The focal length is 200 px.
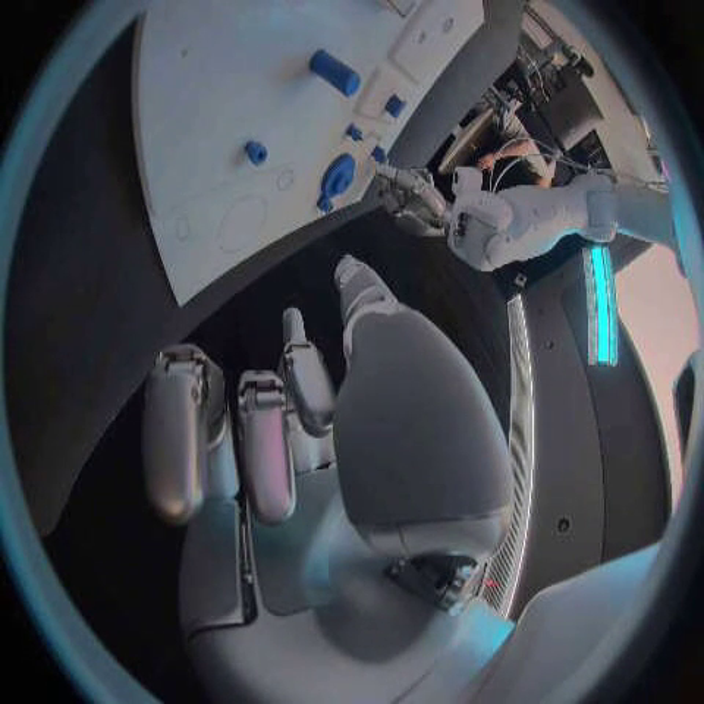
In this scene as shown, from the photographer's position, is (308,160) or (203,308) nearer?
(308,160)

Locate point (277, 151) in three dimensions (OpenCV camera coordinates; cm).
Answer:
(-6.4, -14.9, 14.1)

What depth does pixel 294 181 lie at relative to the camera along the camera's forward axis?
0.629 ft

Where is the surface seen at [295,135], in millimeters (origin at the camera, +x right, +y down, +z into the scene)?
(-48, -162, 139)

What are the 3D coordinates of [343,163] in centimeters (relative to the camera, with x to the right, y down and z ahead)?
(-0.3, -20.4, 22.2)

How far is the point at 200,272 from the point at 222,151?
4.43 inches

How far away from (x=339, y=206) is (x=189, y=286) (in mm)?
288

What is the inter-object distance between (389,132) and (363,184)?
105 mm

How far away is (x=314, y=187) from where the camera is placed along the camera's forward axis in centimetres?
23.3

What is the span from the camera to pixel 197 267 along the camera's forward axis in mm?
162

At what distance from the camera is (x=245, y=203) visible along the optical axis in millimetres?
160

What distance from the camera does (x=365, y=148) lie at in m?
0.245

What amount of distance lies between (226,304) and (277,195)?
0.532 ft

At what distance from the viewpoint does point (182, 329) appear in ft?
0.693

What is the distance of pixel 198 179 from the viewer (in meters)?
0.096

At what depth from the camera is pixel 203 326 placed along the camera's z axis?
0.251 meters

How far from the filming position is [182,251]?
0.131 metres

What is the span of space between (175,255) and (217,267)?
6.7 cm

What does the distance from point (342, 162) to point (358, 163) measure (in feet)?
0.224

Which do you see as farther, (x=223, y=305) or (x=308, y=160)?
(x=223, y=305)
